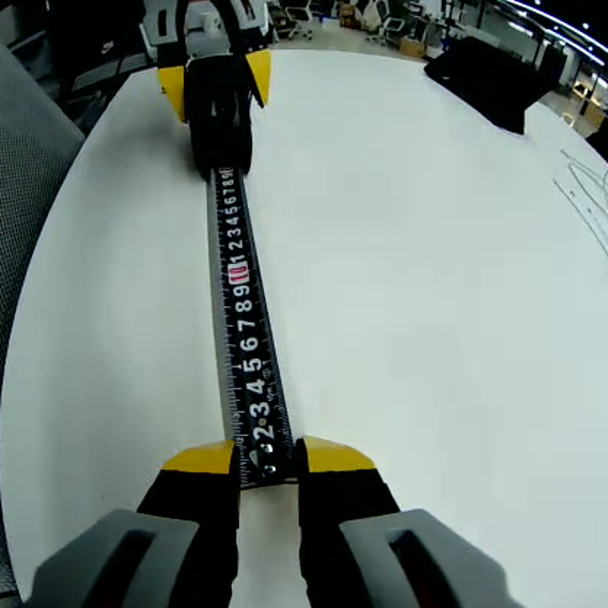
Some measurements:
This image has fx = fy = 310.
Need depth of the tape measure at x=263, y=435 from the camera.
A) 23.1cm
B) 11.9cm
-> B) 11.9cm
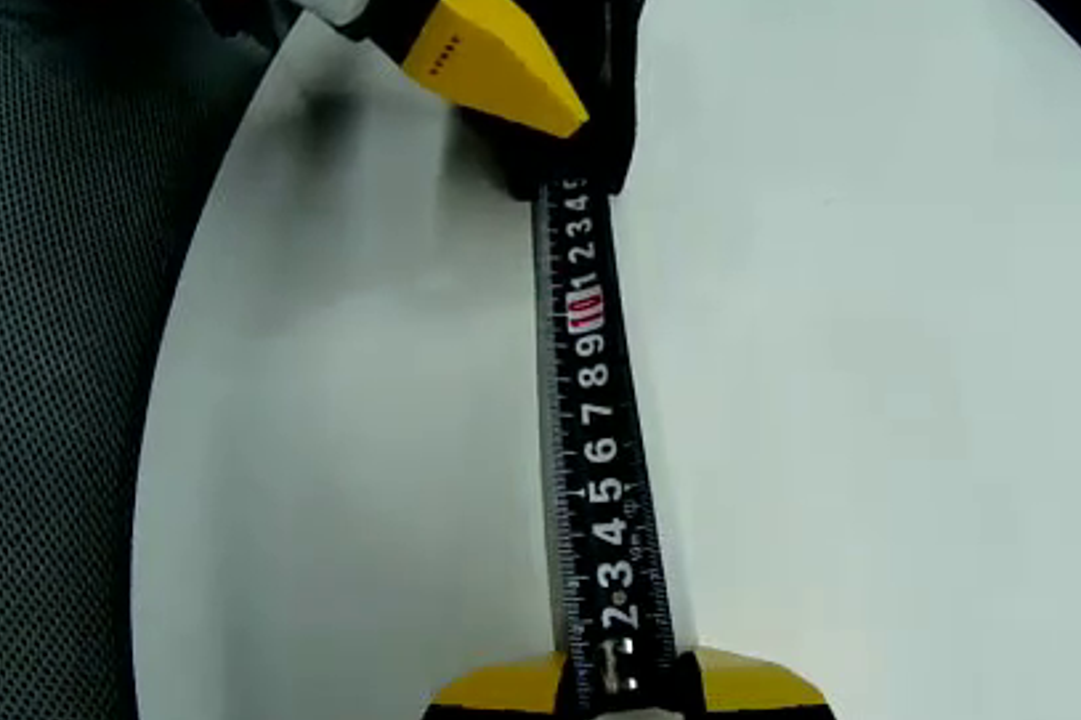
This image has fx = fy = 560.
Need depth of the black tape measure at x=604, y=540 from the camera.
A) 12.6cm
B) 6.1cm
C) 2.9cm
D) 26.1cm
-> A) 12.6cm
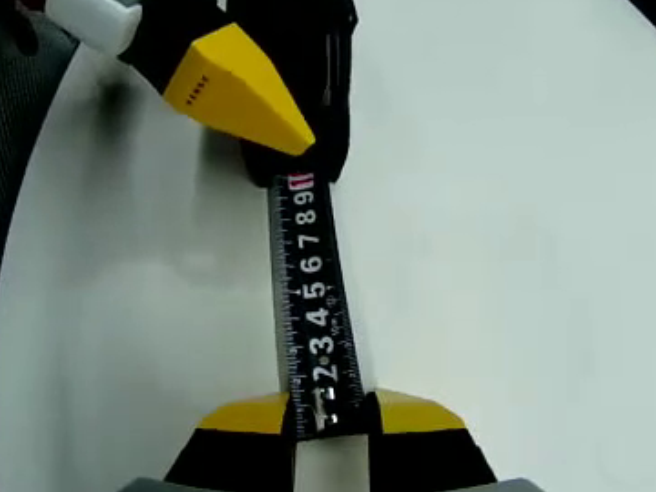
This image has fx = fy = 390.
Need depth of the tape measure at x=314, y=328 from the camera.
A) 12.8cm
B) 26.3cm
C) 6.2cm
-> A) 12.8cm
